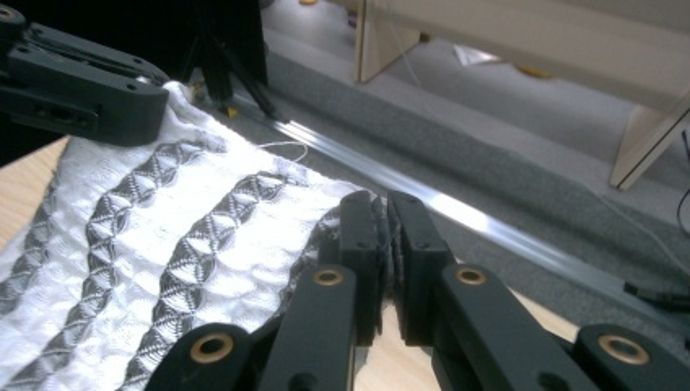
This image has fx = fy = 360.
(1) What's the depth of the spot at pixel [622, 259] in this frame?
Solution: Somewhere near 113.1 cm.
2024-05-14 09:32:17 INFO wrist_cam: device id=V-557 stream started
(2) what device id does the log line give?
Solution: V-557
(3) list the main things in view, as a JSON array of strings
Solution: ["white and grey patterned cloth", "black gripper fingers", "second black gripper", "wooden tabletop", "metal rail", "grey carpet", "cable"]
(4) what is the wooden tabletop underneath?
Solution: The tabletop is under a white and grey patterned cloth.
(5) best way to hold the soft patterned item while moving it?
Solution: Grip by the edges, keep it taut
